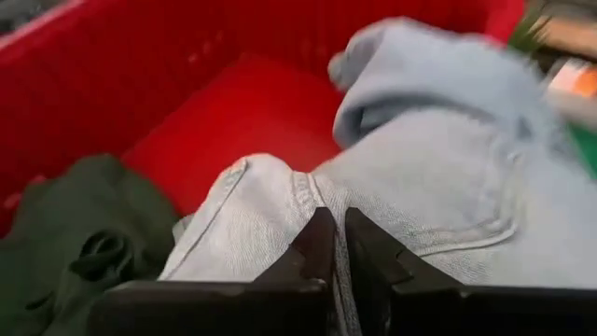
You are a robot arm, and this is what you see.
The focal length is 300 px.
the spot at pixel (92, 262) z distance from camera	30.3 centimeters
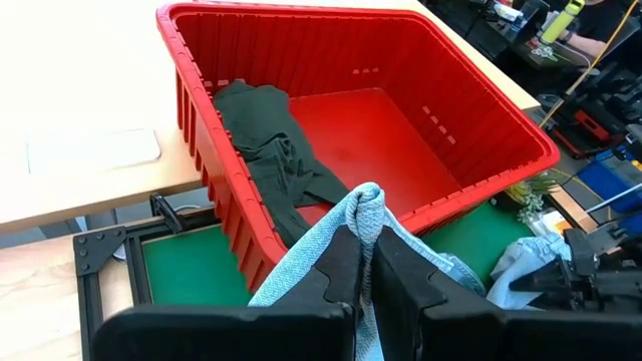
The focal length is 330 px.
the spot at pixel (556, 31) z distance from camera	203.7 centimeters
